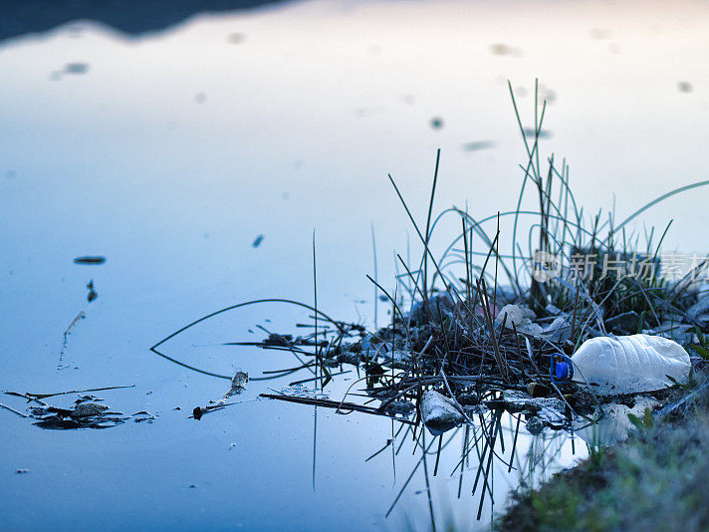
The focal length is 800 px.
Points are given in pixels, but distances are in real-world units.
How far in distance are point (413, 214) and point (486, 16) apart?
3682mm

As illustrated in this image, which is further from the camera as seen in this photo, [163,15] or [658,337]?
[163,15]

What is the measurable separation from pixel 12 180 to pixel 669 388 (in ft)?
9.87

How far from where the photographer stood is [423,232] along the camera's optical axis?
290 cm

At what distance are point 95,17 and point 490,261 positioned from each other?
5297 millimetres

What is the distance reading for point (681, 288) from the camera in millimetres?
2332

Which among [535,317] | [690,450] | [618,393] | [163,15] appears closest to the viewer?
[690,450]

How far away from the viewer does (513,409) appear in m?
1.83

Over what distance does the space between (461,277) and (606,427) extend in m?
0.93

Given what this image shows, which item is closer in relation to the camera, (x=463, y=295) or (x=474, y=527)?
(x=474, y=527)

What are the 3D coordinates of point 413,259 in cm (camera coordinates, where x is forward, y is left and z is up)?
(272, -20, 2)

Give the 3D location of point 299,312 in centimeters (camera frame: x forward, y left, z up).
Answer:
(246, 17, -14)

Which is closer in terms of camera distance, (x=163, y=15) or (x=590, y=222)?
(x=590, y=222)

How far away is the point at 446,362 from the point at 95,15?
5780 millimetres

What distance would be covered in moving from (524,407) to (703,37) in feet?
14.8

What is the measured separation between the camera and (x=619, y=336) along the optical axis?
203cm

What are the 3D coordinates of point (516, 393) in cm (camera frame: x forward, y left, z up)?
(190, -38, -30)

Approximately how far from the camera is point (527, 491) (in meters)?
1.49

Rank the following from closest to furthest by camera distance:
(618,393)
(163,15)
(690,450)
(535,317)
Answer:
1. (690,450)
2. (618,393)
3. (535,317)
4. (163,15)

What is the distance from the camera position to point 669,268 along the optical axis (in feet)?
7.97

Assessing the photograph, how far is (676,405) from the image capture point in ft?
5.46

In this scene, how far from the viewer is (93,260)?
2844 millimetres

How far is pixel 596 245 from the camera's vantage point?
2441mm
